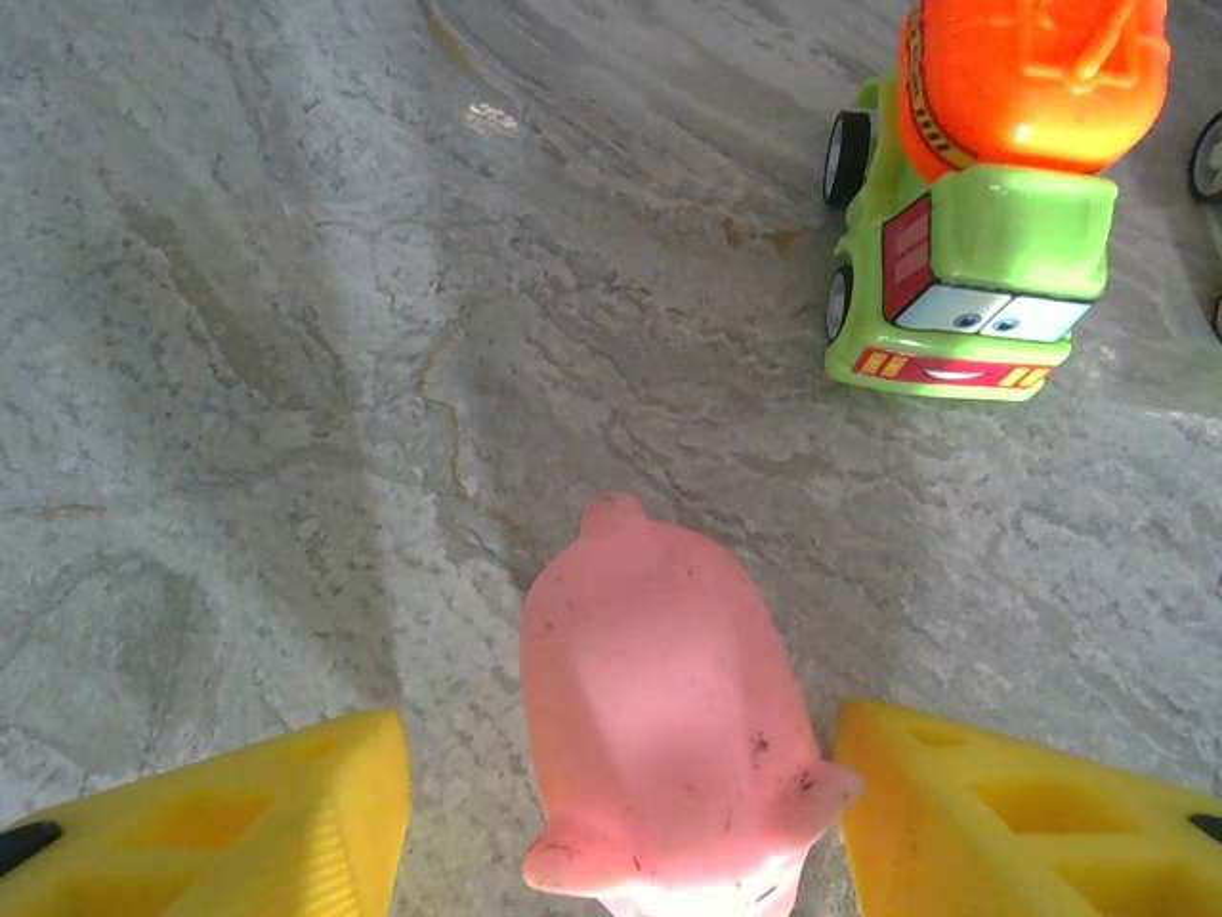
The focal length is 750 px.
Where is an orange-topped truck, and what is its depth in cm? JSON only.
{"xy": [965, 157], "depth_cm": 8.2}
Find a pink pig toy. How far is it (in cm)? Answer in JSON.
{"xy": [690, 793], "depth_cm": 7.2}
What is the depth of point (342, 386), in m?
0.110
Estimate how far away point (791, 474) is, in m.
0.104
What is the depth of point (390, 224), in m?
0.116
